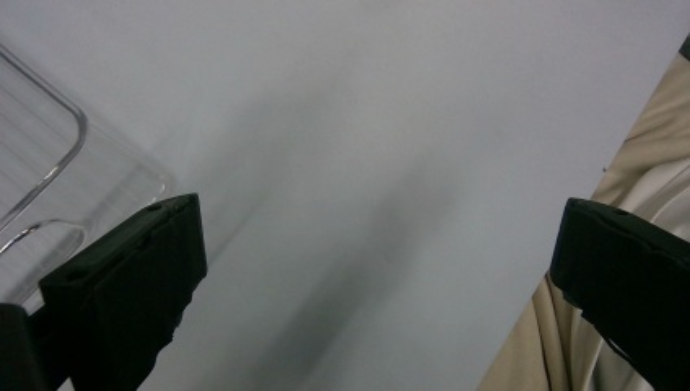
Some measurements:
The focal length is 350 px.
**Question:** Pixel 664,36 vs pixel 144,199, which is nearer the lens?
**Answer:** pixel 144,199

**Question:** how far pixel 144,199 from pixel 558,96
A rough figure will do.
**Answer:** 0.24 m

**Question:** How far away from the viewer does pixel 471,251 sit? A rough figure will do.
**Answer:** 0.19 m

